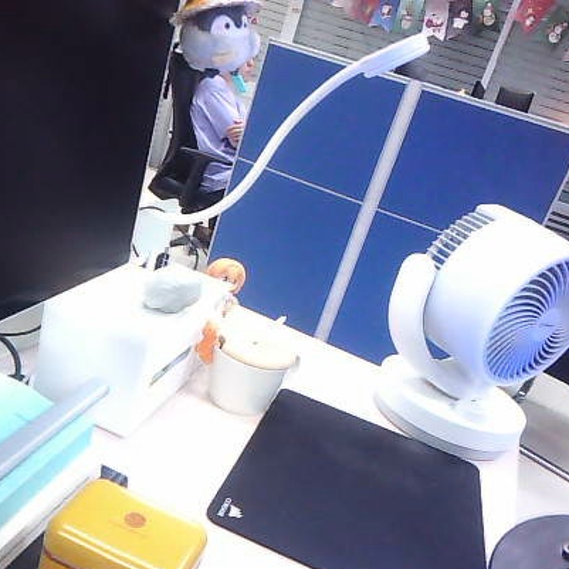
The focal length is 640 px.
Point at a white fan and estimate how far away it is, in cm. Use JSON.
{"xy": [500, 294], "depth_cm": 74.3}
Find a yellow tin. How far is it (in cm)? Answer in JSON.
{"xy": [118, 561], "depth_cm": 35.3}
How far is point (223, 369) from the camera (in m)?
0.77
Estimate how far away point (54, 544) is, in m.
0.36
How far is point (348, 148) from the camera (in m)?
2.54
